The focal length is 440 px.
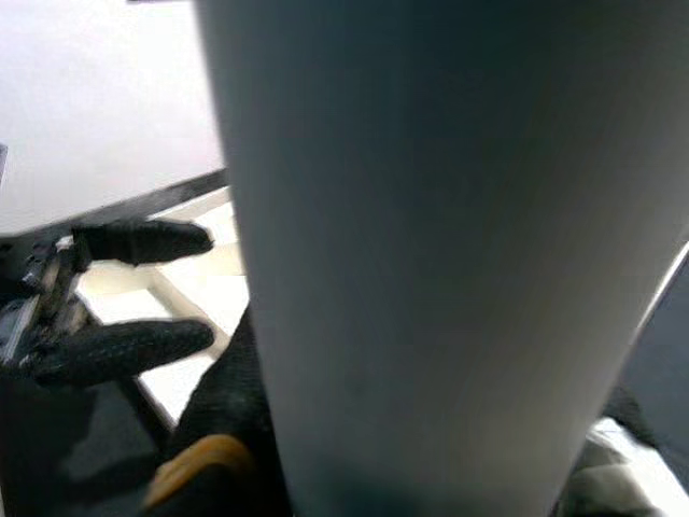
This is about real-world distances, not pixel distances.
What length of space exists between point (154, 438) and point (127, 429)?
19 millimetres

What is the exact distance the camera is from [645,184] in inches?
1.92

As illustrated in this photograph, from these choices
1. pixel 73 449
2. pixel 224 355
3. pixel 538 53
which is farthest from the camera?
pixel 73 449

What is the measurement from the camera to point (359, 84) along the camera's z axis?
0.05 metres

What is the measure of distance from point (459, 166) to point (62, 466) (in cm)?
27.3

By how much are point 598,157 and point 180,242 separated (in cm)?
23.3

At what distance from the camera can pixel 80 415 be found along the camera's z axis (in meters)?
0.26

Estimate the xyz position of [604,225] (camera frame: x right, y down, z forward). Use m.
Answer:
(0.029, -0.003, 0.049)

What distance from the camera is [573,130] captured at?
0.150 feet

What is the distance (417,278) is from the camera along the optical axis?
0.165 ft

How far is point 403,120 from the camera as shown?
1.80 inches

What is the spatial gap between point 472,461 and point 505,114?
49 mm

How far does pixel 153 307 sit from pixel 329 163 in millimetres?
283

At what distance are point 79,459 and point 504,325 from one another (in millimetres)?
263

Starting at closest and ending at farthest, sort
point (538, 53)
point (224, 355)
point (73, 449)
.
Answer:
point (538, 53)
point (224, 355)
point (73, 449)

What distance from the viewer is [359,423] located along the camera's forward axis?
6.2 cm

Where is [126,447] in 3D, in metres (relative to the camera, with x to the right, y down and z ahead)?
(-0.119, 0.106, 0.239)

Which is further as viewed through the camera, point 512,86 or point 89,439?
point 89,439

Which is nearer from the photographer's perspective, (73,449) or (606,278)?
(606,278)

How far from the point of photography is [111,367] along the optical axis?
0.17 meters

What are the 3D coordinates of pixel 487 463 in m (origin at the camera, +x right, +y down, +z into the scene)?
(0.021, 0.031, 0.064)

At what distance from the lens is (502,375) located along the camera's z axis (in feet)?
0.18

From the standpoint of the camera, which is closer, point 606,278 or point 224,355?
point 606,278
